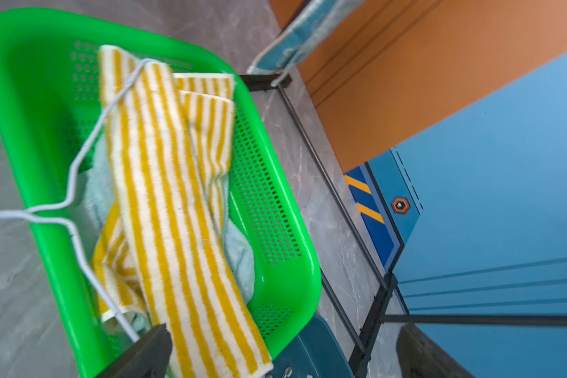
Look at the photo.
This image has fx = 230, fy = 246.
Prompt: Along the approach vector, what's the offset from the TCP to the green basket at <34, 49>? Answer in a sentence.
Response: The approach-axis offset between the TCP and the green basket at <34, 49> is 18.5cm.

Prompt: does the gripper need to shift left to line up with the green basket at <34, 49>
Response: yes

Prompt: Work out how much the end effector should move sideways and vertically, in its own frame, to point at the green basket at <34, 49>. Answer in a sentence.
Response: Aligning the claw with the green basket at <34, 49> in the gripper frame takes 23.0cm left and 11.0cm up.

